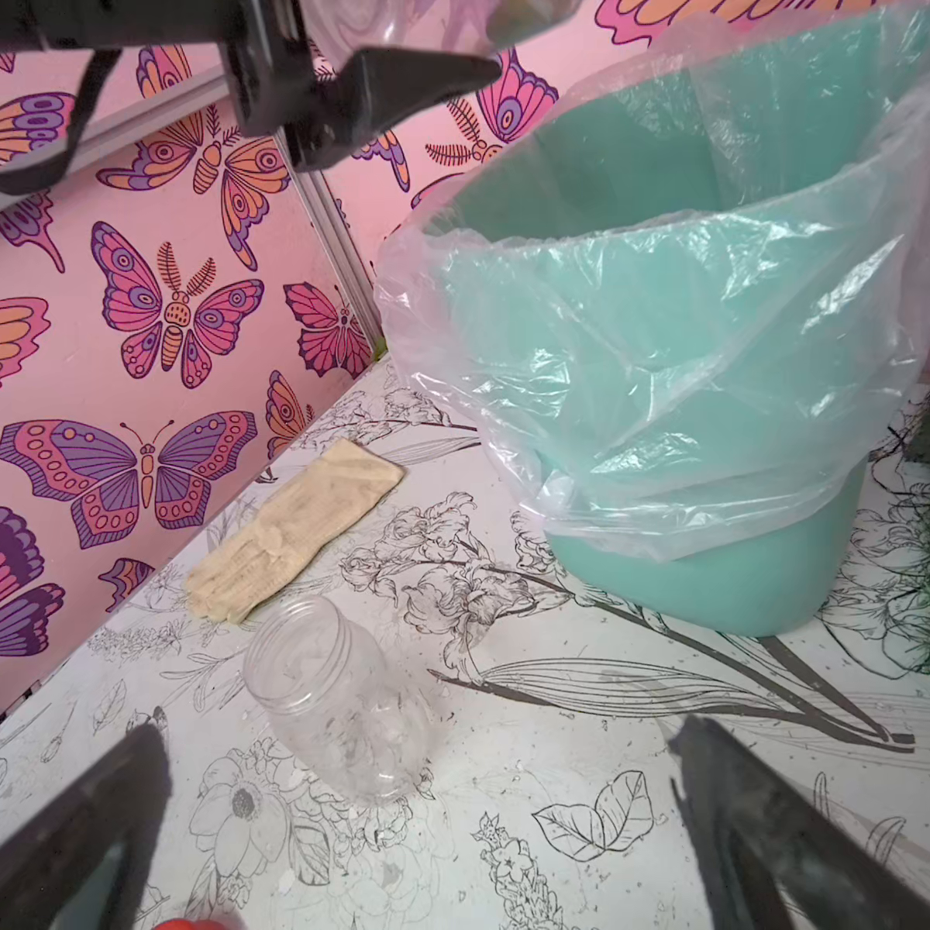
Determine the length of the jar. Report lengths in centimeters. Roughly is fine. Leave out the unit.
=> 14
i need the depth for the tan cloth
Report lengths in centimeters. Roughly is fine. Leave out the unit.
=> 60
